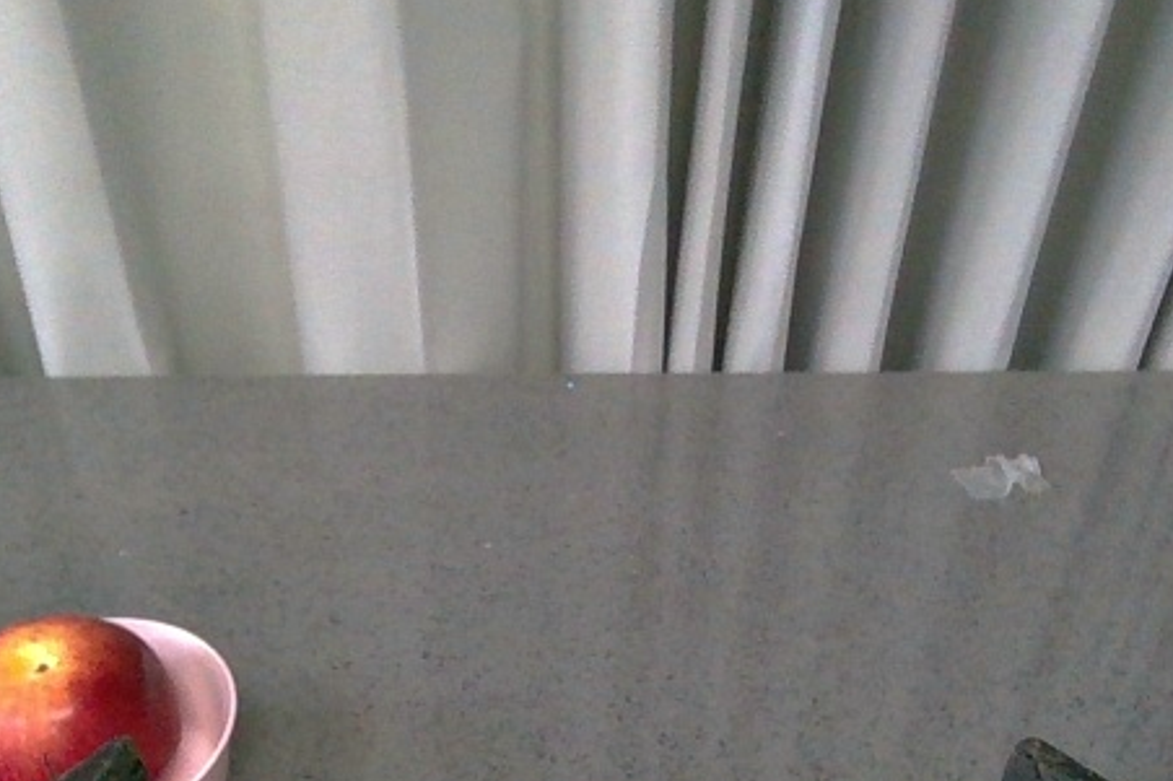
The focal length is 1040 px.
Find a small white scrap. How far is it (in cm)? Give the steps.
Position in the image: (997, 478)
Opposite edges: (953, 477), (1044, 477)
Size in the image = 1044 - 953 = 91 px
True size ≈ 5.4 cm
Depth = focal length · true size / size in the image = 1040 · 5.4 / 91 = 61.7 cm
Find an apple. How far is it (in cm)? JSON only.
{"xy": [53, 707], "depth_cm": 34.4}
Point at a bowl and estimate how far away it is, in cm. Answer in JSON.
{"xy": [201, 740], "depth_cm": 39.9}
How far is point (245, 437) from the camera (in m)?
0.661
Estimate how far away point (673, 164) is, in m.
0.653
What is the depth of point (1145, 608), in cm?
50.3
